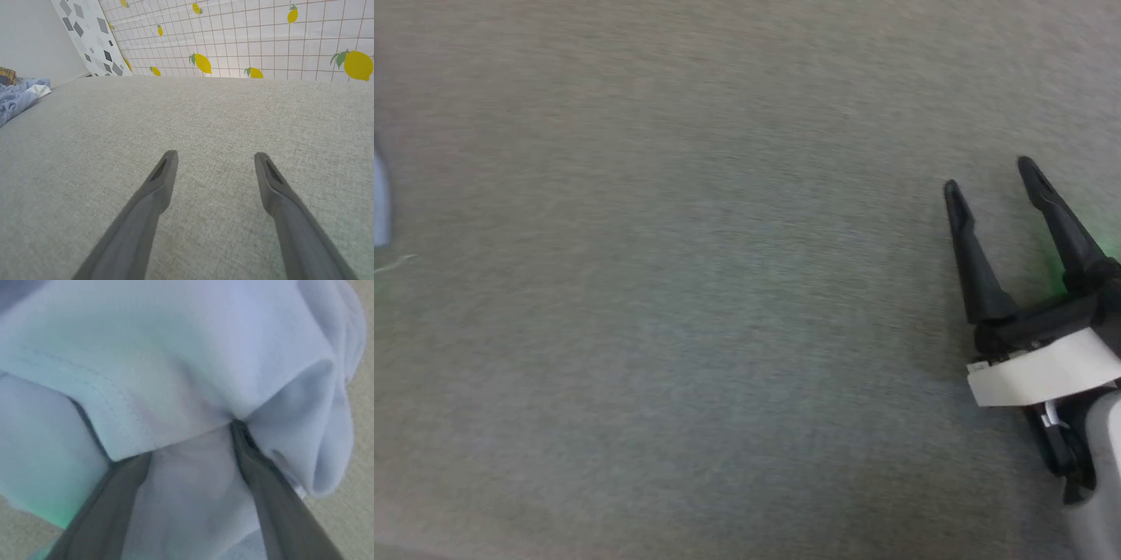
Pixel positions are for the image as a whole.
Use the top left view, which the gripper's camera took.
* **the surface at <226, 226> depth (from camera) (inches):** 4.1
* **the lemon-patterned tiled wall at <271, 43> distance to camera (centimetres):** 64.9
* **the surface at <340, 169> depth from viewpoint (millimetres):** 110
